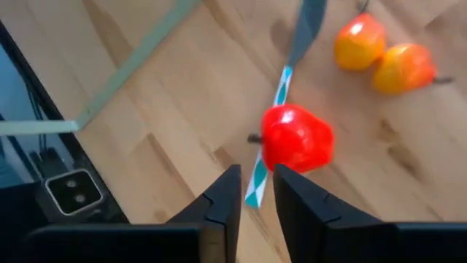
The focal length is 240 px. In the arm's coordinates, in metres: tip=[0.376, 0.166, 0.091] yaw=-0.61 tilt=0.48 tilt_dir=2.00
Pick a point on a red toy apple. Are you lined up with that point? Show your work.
Red toy apple: pixel (295, 139)
Going straight down, the gripper lands at: (291, 146)
Gap right in the image ≈ 0.003 m
Gap up in the image ≈ 0.005 m
Image right, in the arm's axes = (cos(yaw), sin(yaw)) = (cos(-0.61), sin(-0.61)) = (0.820, -0.573)
Image up, in the arm's axes = (-sin(yaw), cos(yaw)) = (0.573, 0.820)
Move = gap right · image right + gap up · image up = 0.003 · (0.820, -0.573) + 0.005 · (0.573, 0.820) = (0.005, 0.002) m
New position = tip + move = (0.376, 0.166) + (0.005, 0.002) = (0.381, 0.168) m
Length of the move = √(0.005² + 0.002²) = 0.005 m
Lined up (within 0.02 m)? 0.005 < 0.02, so yes
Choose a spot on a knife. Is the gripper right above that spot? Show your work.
Knife: pixel (307, 26)
Going straight down, the gripper lands at: (291, 146)
Gap right in the image ≈ 0.004 m
Gap up in the image ≈ 0.090 m
Image right, in the arm's axes = (cos(yaw), sin(yaw)) = (cos(-0.61), sin(-0.61)) = (0.820, -0.573)
Image up, in the arm's axes = (-sin(yaw), cos(yaw)) = (0.573, 0.820)
Move = gap right · image right + gap up · image up = 0.004 · (0.820, -0.573) + 0.090 · (0.573, 0.820) = (0.055, 0.072) m
New position = tip + move = (0.376, 0.166) + (0.055, 0.072) = (0.431, 0.238) m
Length of the move = √(0.055² + 0.072²) = 0.091 m
Lined up (within 0.02 m)? 0.091 ≥ 0.02, so no
